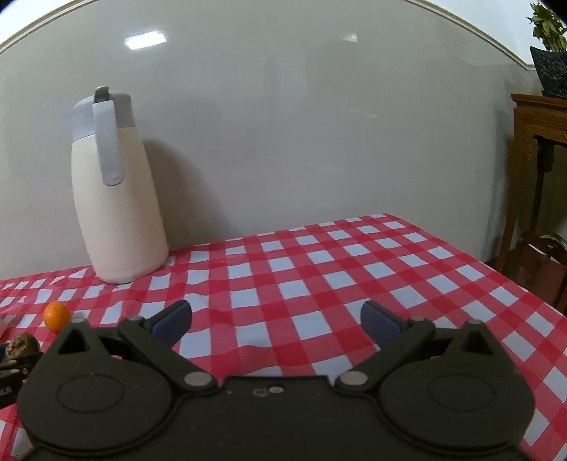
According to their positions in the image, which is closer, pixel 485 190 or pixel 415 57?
pixel 415 57

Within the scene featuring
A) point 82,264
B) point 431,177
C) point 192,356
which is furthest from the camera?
point 431,177

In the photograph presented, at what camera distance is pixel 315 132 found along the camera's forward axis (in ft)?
1.49

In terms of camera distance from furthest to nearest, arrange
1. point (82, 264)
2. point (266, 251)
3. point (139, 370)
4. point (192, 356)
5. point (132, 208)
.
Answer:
point (82, 264)
point (266, 251)
point (132, 208)
point (192, 356)
point (139, 370)

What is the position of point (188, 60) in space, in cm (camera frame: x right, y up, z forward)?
(-15.2, 31.1, 35.7)

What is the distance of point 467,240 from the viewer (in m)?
0.67

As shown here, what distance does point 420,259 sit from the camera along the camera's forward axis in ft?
1.06

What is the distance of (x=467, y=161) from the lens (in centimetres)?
56.5

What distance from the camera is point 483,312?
20.3 centimetres

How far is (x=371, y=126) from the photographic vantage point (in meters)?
0.47

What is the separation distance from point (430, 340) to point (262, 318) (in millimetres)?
192

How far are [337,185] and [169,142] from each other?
1.062 feet

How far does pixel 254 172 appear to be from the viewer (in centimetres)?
45.7

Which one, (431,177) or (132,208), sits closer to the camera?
(132,208)

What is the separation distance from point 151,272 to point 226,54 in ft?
1.25

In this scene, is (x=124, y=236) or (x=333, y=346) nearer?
(x=333, y=346)

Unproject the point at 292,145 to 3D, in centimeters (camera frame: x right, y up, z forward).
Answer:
(2.8, 17.3, 45.5)

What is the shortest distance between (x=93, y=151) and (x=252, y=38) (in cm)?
32.9

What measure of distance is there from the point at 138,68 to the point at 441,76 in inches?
26.26

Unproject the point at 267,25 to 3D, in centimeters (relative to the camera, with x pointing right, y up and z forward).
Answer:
(-1.8, 39.2, 36.1)

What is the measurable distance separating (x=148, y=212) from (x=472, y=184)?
0.80 metres

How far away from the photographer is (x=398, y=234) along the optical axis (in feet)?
1.33

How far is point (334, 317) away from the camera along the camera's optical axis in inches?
9.60
